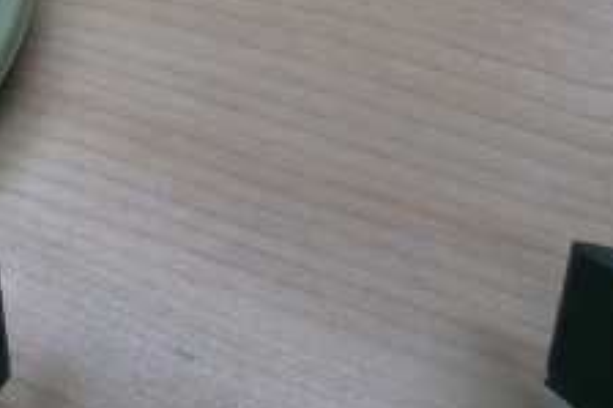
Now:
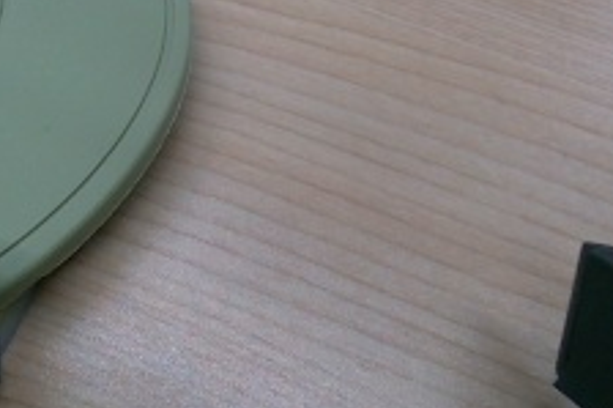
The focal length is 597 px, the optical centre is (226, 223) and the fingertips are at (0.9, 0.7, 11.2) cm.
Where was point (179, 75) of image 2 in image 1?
[8, 31]
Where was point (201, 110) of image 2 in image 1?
[56, 66]
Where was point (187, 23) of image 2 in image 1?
out of view
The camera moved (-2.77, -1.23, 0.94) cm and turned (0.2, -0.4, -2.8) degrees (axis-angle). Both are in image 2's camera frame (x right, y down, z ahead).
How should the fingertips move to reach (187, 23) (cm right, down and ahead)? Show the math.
Same point in image 1: out of view, so can't triangulate
Estimated depth ≈ 11.6 cm
Right of the camera = (x − centre x) × depth / focal length = (187 − 226) × 11.6 / 597 = -0.8 cm
Down from the camera = (y − centre y) × depth / focal length = (23 − 223) × 11.6 / 597 = -3.9 cm
From the fingertips = (right, down, depth) − fingertips = (-0.8, -3.9, 11.6) − (0.9, 0.7, 11.2) = (-1.7, -4.6, 0.4) cm
Between the fingers? no
